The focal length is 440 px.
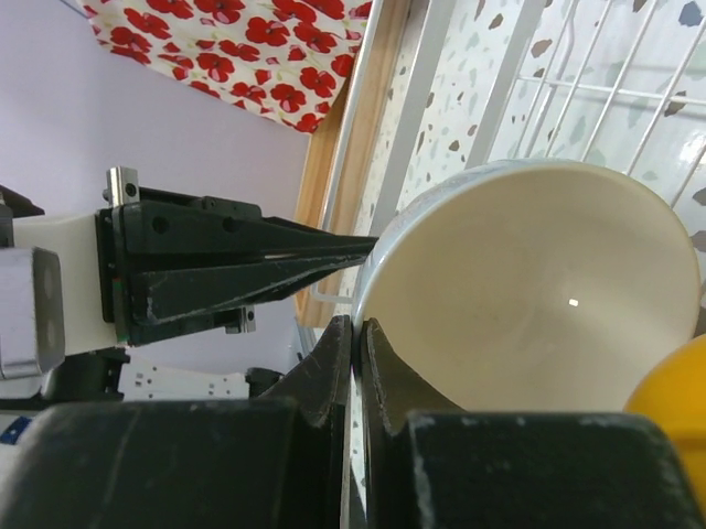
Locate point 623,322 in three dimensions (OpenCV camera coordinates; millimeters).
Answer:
(98, 19, 161)

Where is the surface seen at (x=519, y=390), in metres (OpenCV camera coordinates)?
(0.063, 0.048, 0.173)

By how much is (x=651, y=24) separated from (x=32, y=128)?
836 mm

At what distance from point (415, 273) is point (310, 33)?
514 millimetres

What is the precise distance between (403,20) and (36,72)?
0.569 metres

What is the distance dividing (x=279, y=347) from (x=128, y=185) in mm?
877

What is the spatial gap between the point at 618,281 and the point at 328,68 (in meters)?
0.580

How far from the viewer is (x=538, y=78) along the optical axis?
0.305 metres

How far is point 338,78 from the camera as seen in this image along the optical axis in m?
0.644

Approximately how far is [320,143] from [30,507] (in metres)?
0.834

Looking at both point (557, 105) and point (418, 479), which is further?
point (557, 105)

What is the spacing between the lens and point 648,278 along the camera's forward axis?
0.493 ft

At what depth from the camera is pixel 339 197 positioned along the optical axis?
64.6cm

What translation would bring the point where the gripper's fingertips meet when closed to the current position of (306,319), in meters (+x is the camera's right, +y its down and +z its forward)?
(-0.092, 0.063, 0.584)

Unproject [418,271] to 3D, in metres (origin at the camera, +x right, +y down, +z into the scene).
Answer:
(0.020, 0.000, 0.156)

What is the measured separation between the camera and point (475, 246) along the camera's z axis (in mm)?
157

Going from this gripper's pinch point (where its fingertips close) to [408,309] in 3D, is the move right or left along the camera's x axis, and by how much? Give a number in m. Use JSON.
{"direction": "right", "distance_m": 0.019}

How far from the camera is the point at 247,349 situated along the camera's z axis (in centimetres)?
101.9

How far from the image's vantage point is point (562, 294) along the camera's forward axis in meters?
0.168

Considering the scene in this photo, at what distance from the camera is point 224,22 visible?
565 millimetres

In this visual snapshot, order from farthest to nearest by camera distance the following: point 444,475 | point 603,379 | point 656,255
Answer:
point 603,379 → point 656,255 → point 444,475

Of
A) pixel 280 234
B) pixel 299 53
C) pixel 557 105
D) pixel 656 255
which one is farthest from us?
pixel 299 53

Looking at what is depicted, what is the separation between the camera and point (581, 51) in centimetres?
27.2

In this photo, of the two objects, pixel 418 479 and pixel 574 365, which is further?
pixel 574 365

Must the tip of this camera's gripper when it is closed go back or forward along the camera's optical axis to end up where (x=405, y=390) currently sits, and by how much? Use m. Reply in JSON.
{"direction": "back", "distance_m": 0.067}

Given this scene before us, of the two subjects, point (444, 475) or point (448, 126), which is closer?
point (444, 475)

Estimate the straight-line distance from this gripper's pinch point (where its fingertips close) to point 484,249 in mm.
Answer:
54
